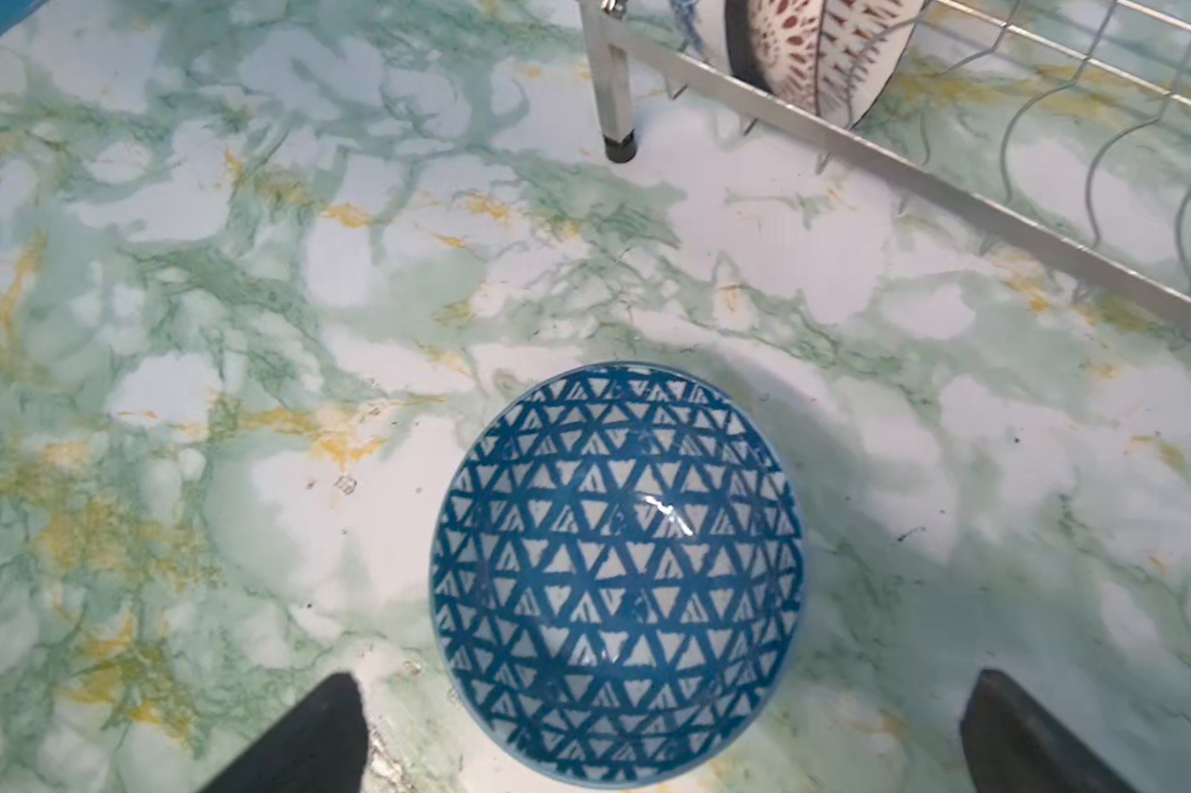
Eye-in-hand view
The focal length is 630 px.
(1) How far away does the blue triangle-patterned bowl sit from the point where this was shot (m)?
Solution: 0.234 metres.
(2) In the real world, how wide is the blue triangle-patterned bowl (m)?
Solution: 0.115 metres.
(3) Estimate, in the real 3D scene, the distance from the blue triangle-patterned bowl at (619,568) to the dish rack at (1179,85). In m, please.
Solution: 0.363 metres.
